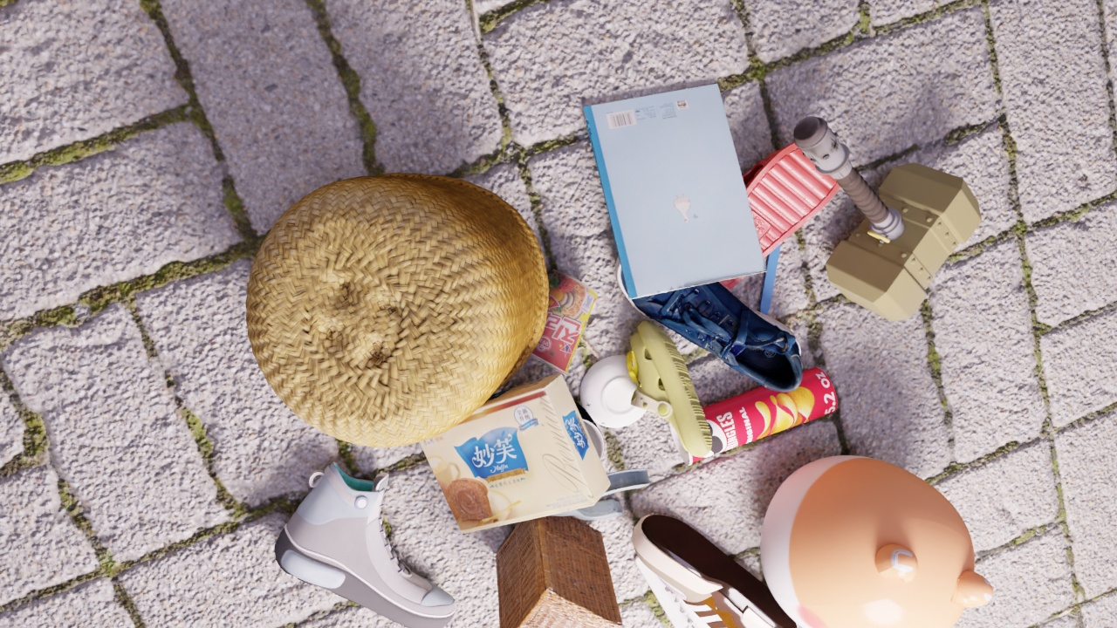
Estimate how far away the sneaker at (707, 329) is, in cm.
102.3
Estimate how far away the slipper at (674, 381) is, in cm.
105.0
